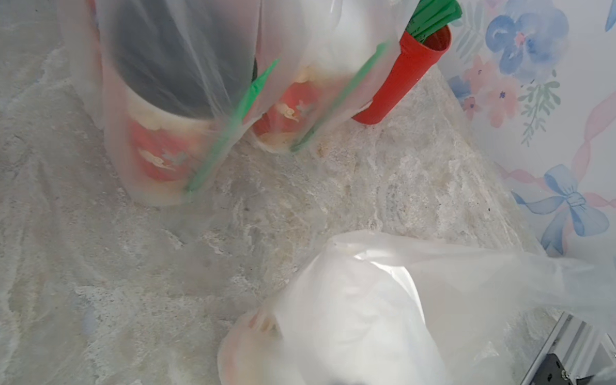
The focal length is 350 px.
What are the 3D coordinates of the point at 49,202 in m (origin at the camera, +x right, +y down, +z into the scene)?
(-0.218, 0.008, 0.332)

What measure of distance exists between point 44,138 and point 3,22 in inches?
4.70

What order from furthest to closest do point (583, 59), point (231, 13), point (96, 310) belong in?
point (583, 59) > point (96, 310) > point (231, 13)

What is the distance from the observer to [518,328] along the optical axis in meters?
0.509

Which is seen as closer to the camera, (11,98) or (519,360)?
(11,98)

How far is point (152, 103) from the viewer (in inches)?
8.96

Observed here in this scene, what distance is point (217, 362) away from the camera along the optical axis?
1.084 feet

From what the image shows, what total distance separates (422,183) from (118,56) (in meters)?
0.442

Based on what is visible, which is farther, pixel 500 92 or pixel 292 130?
pixel 500 92

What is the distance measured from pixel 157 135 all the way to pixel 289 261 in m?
0.196

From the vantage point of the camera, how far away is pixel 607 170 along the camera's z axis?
0.550m

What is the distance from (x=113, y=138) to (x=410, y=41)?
0.324 m

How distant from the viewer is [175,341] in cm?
32.7

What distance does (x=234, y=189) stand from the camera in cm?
40.7

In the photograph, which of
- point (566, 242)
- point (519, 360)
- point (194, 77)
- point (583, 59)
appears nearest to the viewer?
point (194, 77)

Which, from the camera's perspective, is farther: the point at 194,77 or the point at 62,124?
the point at 62,124

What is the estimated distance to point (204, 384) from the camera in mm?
322

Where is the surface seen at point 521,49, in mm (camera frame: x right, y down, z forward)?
(407, -255, 615)

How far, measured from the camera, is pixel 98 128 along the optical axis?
0.368m

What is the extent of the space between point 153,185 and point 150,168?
0.026m

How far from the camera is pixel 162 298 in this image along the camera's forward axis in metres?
0.336

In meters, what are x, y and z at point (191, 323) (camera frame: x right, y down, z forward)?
(-0.104, 0.114, 0.337)

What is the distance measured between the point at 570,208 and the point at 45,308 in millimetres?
785
